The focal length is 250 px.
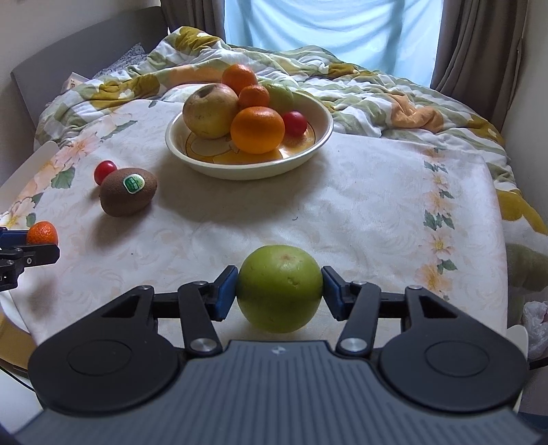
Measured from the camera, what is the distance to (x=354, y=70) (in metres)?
0.968

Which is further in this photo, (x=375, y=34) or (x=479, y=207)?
(x=375, y=34)

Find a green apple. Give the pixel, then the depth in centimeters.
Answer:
[279,292], 11.1 centimeters

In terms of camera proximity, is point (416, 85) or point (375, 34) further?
point (375, 34)

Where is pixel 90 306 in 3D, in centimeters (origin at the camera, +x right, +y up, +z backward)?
(-15.7, -8.1, -16.2)

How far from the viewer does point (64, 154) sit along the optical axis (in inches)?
12.43

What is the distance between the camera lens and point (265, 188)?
25.0 centimetres

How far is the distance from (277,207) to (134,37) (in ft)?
5.289

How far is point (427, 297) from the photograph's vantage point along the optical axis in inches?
3.06

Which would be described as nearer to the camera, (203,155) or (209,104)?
(209,104)

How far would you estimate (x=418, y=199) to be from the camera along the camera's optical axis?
238 mm

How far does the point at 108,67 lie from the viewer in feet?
3.309

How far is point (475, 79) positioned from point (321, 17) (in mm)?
894

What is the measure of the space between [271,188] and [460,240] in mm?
196

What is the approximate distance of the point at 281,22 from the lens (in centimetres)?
122.6

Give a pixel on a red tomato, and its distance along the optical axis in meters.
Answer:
(295, 123), 0.289 meters

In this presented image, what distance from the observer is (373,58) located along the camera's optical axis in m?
1.172

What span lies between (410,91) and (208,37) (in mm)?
902

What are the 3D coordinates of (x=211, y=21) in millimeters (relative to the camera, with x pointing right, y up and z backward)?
(-397, 1148, -1198)
